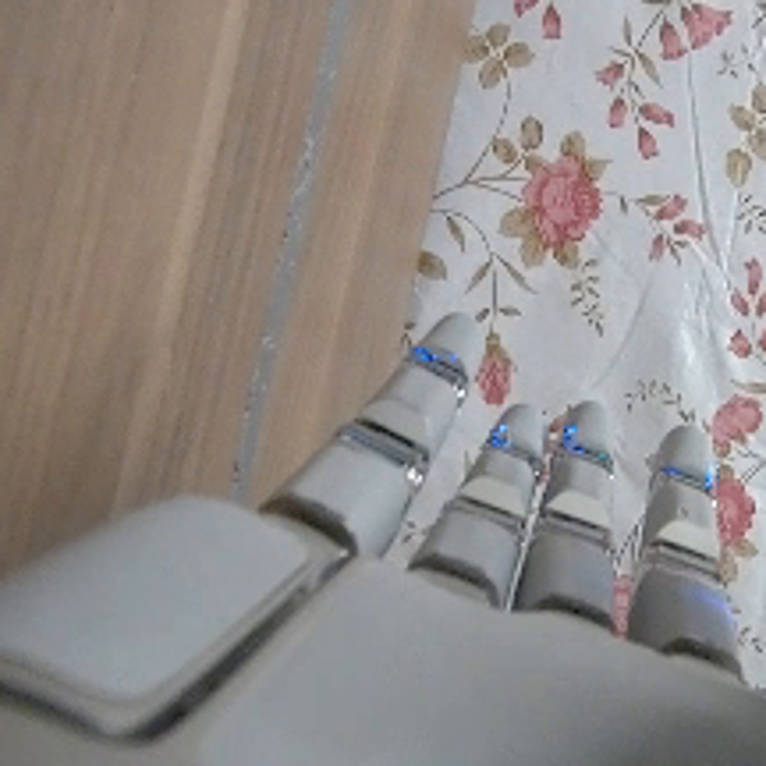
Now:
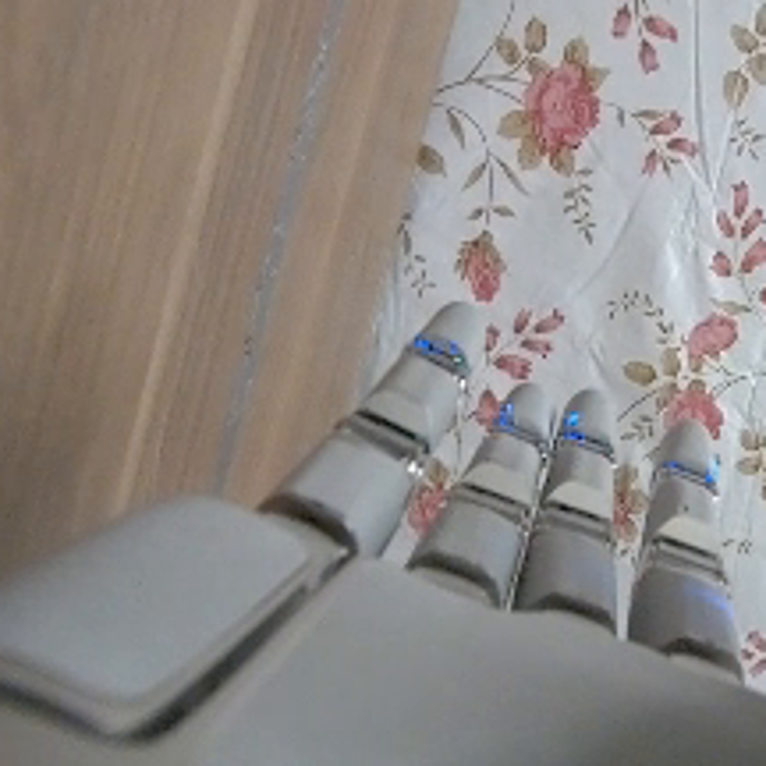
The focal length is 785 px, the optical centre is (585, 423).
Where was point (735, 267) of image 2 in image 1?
[754, 346]
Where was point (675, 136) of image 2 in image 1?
[681, 219]
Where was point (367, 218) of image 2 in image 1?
[366, 326]
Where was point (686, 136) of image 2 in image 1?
[692, 218]
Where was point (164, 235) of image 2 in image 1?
[128, 351]
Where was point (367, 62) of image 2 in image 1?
[358, 163]
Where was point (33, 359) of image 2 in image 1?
out of view
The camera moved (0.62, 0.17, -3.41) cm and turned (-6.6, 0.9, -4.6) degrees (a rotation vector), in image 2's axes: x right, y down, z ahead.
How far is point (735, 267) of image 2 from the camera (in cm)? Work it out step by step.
Match in image 1: (754, 346)
Lens distortion: small, but non-square pixels can throw off triangulation
Depth ≈ 59.1 cm
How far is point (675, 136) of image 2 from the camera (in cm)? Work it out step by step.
Match in image 1: (681, 219)
Lens distortion: small, but non-square pixels can throw off triangulation
Depth ≈ 57.1 cm
